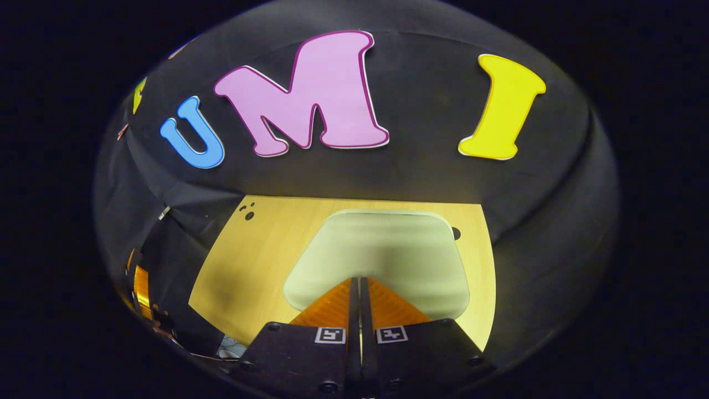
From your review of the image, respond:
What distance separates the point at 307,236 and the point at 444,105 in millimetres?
553

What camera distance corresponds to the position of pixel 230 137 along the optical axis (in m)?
0.35

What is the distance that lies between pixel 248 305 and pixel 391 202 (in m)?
0.61

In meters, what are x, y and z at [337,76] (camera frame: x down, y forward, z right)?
(-0.224, 0.206, -0.028)

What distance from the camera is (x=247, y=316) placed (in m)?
0.37

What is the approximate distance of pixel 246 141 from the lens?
0.36m

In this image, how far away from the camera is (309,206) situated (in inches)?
25.64

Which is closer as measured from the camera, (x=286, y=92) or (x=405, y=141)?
(x=286, y=92)

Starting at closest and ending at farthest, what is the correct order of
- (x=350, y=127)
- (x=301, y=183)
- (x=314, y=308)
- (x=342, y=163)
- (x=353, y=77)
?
1. (x=314, y=308)
2. (x=353, y=77)
3. (x=350, y=127)
4. (x=342, y=163)
5. (x=301, y=183)

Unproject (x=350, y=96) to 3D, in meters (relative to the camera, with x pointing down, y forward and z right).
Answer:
(-0.199, 0.240, -0.007)

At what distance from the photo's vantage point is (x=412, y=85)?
0.20 meters

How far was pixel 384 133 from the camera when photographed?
30.3cm

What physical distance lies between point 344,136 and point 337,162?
0.312ft

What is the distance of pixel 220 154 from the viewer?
0.41m

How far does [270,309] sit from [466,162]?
0.67 metres

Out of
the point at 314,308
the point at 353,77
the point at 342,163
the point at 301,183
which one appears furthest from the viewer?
the point at 301,183

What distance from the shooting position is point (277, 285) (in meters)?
0.46

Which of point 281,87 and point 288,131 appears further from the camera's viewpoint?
point 288,131

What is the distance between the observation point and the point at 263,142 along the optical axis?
0.36 meters

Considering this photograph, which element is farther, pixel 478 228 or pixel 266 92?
pixel 478 228

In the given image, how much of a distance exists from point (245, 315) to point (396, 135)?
2.267 ft

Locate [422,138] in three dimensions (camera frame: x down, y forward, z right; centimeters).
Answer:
(-14.0, 29.4, 12.5)

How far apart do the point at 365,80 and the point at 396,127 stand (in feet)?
0.37
